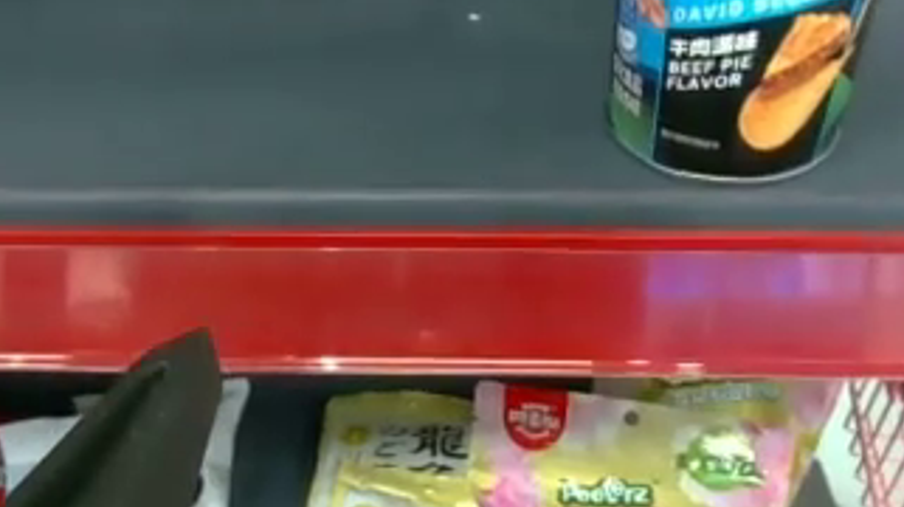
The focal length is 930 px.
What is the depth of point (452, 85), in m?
0.287
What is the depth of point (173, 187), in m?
0.252
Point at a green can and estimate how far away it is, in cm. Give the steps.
Position in the image: (753, 29)
Edges: (613, 21), (861, 38)
Span in pixels = sqrt((861 - 613)^2 + (38 - 21)^2) = 249 px
True span ≈ 6.0 cm
Depth = focal length * true span / span in pixels = 930 * 6.0 / 249 = 22.4 cm
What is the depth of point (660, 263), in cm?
24.3
